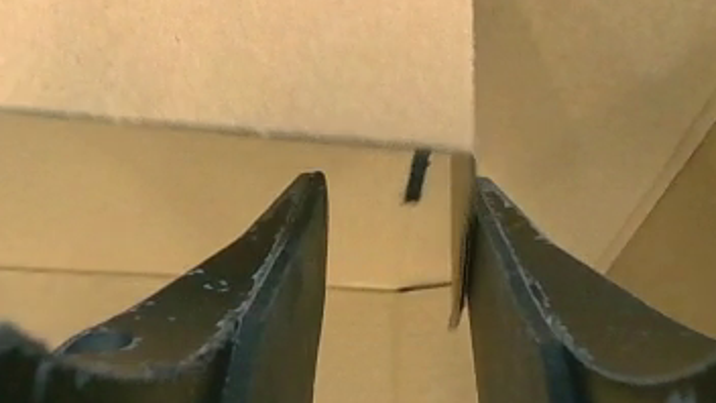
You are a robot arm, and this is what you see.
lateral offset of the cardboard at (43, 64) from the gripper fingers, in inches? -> Roughly 1.8 inches to the left.
